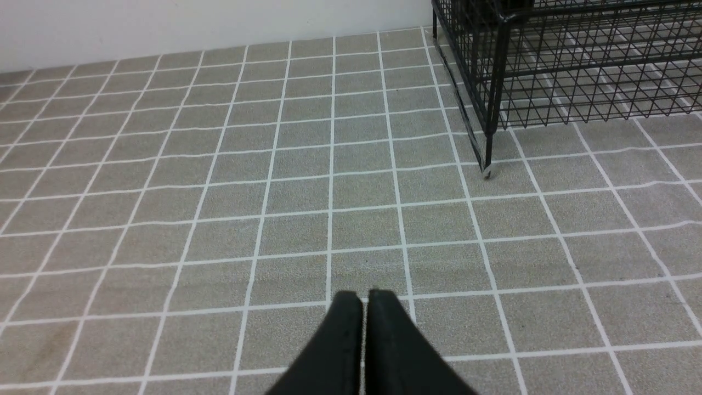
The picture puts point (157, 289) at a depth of 304 mm.
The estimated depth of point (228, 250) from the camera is 324 mm.
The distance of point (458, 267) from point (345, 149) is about 145 mm.
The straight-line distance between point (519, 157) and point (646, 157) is 88 mm.
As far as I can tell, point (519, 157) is 369 mm from the camera.
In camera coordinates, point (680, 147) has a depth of 363 mm.
